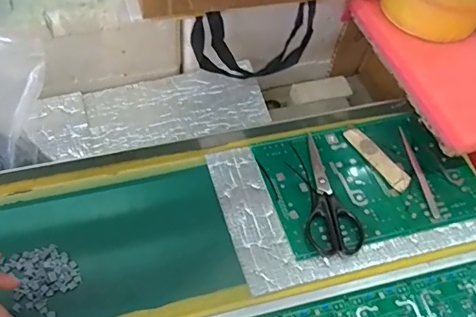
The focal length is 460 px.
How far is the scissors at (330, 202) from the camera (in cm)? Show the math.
Edge pixels: (307, 137), (364, 241)
True span across the line of sight ≈ 13.3 cm
Apparent span = √((364 - 307)² + (241 - 137)²) = 119 px
Distance = focal length × true span / apparent span = 460 × 13.3 / 119 = 51.4 cm
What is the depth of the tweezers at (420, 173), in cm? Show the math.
Edge pixels: (400, 127), (438, 219)
True span across the line of sight ≈ 11.7 cm
Apparent span = √((438 - 400)² + (219 - 127)²) = 100 px
Distance = focal length × true span / apparent span = 460 × 11.7 / 100 = 53.8 cm
